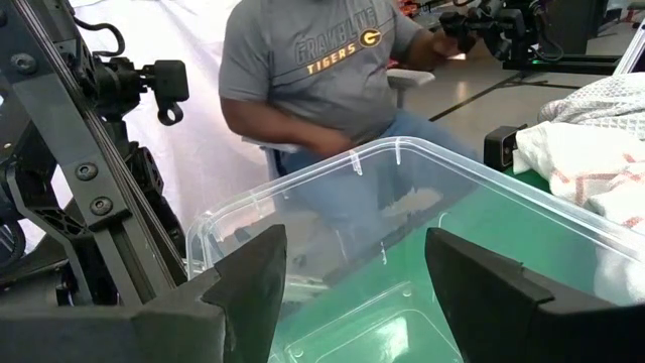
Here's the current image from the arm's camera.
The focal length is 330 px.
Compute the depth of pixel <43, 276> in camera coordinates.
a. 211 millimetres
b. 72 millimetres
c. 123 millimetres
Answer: a
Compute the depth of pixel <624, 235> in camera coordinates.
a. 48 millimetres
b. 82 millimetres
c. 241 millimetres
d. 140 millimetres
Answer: d
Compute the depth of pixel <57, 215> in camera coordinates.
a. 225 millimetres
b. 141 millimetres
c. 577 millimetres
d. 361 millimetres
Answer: a
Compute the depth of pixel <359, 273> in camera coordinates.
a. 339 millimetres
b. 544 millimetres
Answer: a
